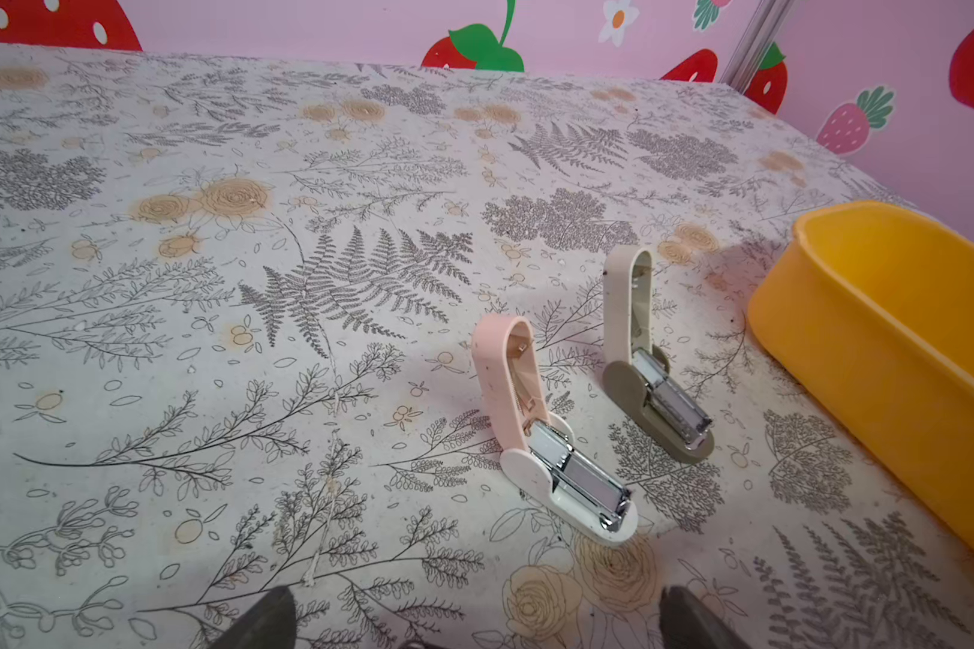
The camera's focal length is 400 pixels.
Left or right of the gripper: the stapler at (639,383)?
Right.
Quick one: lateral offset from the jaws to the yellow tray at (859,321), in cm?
Right: 20.7 cm.
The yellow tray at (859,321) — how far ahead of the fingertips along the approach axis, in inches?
5.6 in.
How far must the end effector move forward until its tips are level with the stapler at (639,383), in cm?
12.7 cm.
